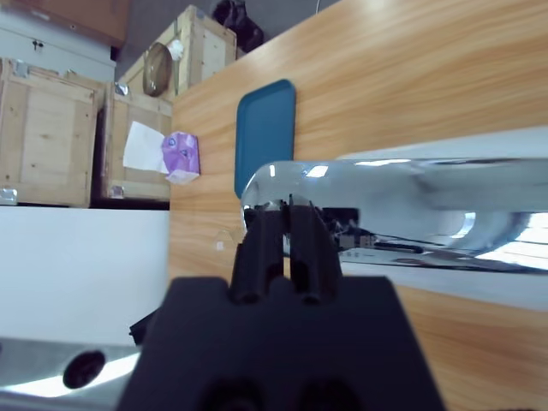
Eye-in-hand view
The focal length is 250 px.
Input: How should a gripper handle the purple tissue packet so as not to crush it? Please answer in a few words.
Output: Grip gently by its sides.
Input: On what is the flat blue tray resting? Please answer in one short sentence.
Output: The blue tray is resting on the wood-grained tabletop.
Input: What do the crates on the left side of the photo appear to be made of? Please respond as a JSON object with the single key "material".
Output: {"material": "wood"}
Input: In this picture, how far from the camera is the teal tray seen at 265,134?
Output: 535 mm.
